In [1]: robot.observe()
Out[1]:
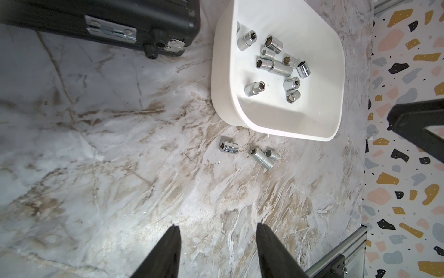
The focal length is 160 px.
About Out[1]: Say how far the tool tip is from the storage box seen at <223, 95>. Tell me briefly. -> Around 12.2 centimetres, I'd say.
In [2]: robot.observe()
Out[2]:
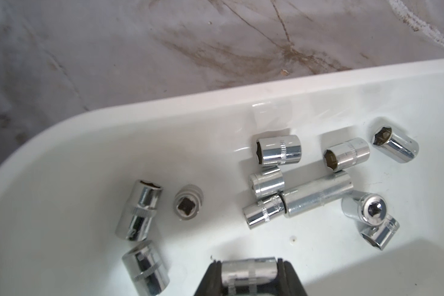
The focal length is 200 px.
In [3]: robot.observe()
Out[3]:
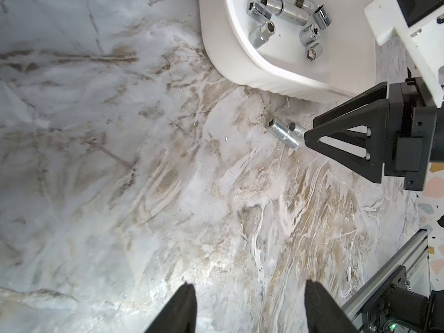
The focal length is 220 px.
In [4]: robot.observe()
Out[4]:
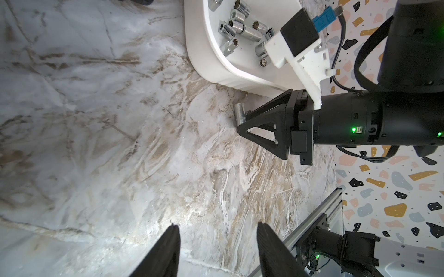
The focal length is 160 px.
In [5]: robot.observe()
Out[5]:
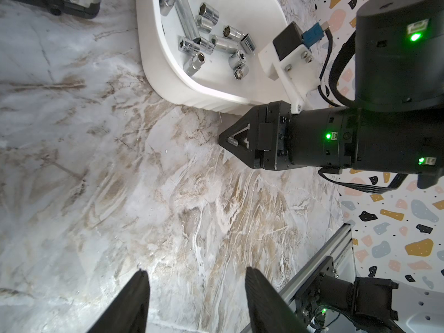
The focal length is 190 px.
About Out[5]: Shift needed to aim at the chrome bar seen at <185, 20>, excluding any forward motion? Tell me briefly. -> 1.6 centimetres to the left and 14.3 centimetres up.
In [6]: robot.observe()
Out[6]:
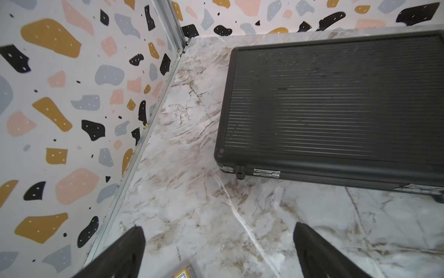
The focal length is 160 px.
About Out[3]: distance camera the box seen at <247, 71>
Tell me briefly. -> Roughly 19.2 centimetres.
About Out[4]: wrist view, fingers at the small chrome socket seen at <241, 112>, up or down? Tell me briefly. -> Should be up.
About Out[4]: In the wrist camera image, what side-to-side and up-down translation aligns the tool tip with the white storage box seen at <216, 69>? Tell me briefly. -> Jog 0.4 centimetres to the left and 7.8 centimetres up.
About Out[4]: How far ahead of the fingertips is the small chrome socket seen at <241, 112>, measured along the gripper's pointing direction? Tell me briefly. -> Around 18.7 centimetres to go.
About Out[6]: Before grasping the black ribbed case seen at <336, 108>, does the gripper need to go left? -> no
